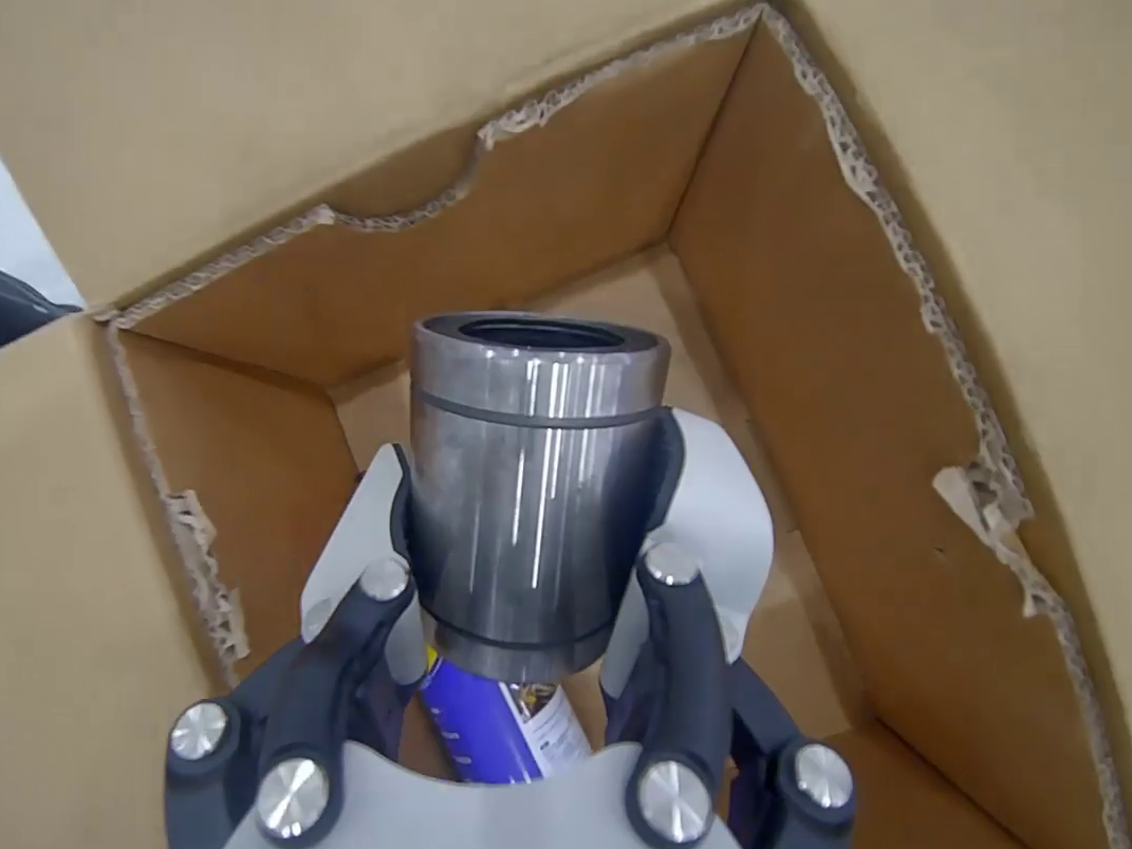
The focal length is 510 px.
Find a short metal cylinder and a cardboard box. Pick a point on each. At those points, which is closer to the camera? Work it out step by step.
Short metal cylinder: at (536, 484), depth ~ 8.4 cm
Cardboard box: at (798, 334), depth ~ 19.7 cm
Compare the depths: 8.4 < 19.7
Closer: short metal cylinder
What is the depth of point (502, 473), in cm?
8.4
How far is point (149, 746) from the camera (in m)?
0.147
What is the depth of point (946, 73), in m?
0.115
